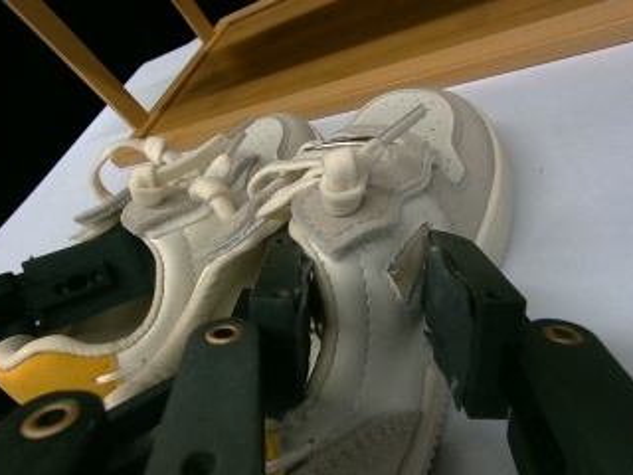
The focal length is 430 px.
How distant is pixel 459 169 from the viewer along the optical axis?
0.14m

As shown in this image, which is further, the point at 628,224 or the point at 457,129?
the point at 457,129

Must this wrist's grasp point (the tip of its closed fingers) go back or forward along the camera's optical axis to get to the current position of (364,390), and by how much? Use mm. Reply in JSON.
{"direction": "back", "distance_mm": 26}

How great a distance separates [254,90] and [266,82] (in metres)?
0.01

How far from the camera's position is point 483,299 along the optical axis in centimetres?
6.7

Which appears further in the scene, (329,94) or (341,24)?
(341,24)

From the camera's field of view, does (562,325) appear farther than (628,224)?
No

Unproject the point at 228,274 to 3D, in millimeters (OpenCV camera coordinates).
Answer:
(-22, 9, 109)

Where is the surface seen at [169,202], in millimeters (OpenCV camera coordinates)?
(-47, -11, 139)

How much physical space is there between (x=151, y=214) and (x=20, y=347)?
52mm

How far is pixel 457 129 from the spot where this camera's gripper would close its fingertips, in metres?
0.08

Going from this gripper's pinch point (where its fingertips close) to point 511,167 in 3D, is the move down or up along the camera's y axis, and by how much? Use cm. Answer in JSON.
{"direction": "up", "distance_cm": 3.3}

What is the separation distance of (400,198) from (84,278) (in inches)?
3.63

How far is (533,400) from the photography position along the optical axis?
0.194 feet

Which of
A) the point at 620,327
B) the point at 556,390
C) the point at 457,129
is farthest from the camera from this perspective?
the point at 457,129

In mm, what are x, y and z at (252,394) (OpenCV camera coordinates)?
(-8, 21, 57)

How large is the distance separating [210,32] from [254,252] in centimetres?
42.1

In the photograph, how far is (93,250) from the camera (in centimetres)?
12.6

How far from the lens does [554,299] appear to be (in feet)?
0.41

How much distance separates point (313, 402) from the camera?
8.3 centimetres

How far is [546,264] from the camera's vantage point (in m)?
0.13

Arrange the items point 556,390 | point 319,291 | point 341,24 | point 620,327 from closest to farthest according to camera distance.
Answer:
point 556,390 → point 319,291 → point 620,327 → point 341,24

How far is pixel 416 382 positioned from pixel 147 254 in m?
0.09

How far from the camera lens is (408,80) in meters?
0.22

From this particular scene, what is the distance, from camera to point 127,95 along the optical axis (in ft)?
1.21

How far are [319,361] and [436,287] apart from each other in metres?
0.03

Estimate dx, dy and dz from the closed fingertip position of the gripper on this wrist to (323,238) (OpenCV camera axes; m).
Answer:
(-0.011, -0.006, -0.023)
